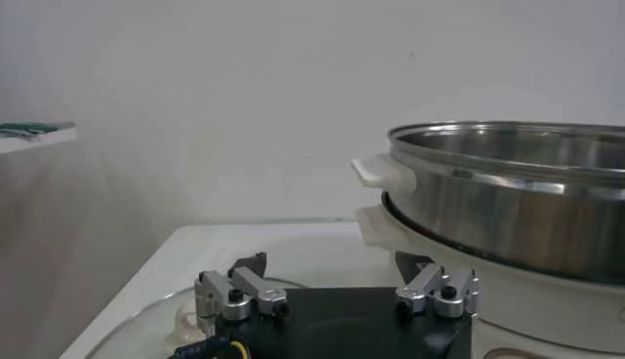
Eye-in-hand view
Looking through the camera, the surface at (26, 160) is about 623 mm away.
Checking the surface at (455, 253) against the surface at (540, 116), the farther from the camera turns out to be the surface at (540, 116).
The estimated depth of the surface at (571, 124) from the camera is 395 mm.
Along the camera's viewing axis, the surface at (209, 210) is 662 mm out.
